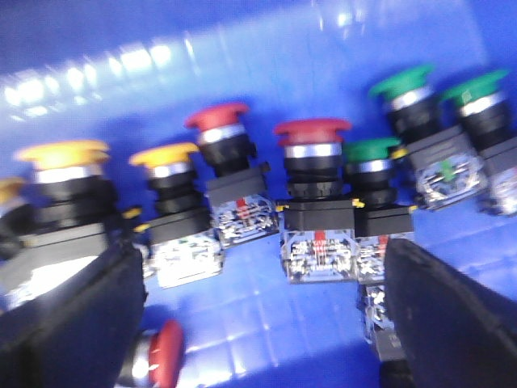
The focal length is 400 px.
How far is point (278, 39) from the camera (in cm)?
24.9
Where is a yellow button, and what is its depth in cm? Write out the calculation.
Pixel: (166, 155)
Edges: (129, 162), (197, 150)
Span in the image = √((197 - 129)² + (162 - 150)²) = 69 px
Actual span ≈ 3.7 cm
Distance from the camera = focal length · actual span / span in the image = 400 · 3.7 / 69 = 21.4 cm
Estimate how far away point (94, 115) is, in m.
0.243
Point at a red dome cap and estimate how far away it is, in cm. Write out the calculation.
Pixel: (221, 115)
Edges: (185, 124), (248, 108)
Span in the image = √((248 - 185)² + (124 - 108)²) = 65 px
Actual span ≈ 3.6 cm
Distance from the camera = focal length · actual span / span in the image = 400 · 3.6 / 65 = 22.2 cm
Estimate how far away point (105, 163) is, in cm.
24.1
